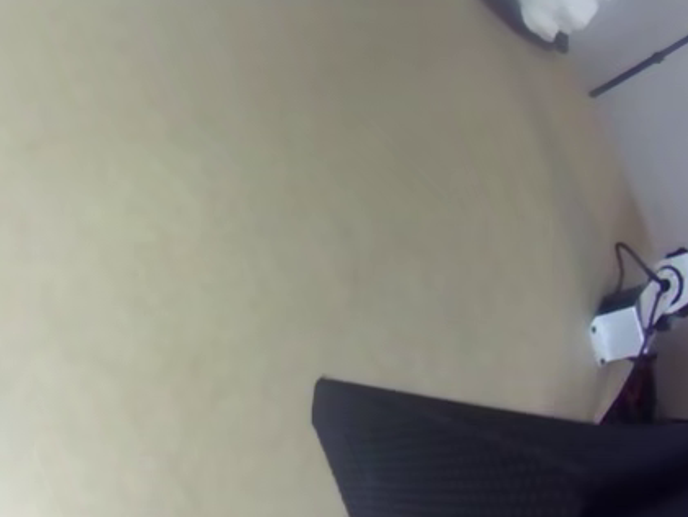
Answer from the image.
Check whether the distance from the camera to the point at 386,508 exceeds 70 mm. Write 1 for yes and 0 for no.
1
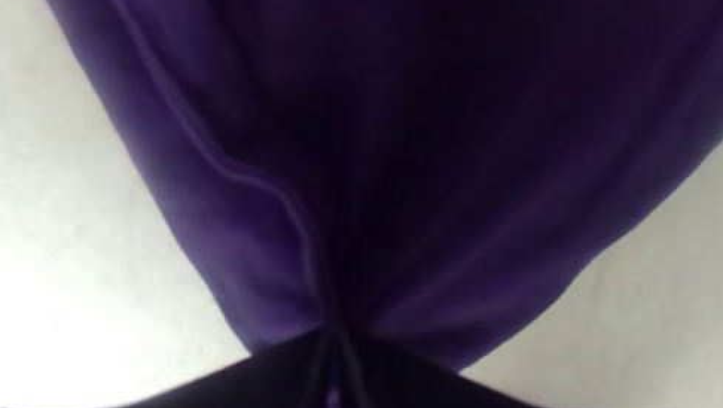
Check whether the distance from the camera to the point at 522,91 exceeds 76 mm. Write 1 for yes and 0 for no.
1
